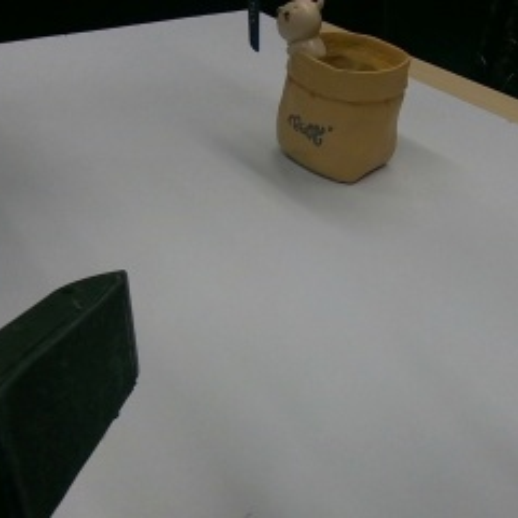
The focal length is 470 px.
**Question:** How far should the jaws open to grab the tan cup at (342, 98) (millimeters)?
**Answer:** That'd be about 76 millimeters.

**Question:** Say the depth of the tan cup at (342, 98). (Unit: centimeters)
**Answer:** Close to 27.9 centimeters.

